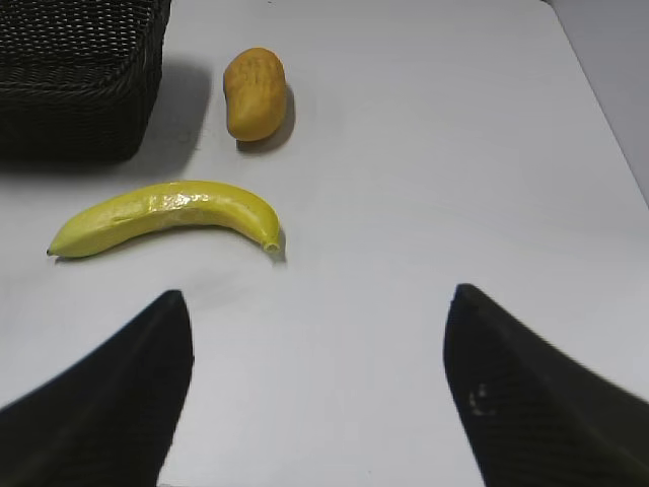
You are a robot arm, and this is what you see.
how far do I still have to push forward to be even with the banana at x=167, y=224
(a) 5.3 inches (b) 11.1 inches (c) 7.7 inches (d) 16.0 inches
(b)

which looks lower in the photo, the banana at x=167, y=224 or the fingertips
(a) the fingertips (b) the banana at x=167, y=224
(a)

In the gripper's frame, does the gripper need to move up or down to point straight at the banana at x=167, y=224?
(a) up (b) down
(b)

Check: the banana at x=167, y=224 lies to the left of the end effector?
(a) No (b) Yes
(b)

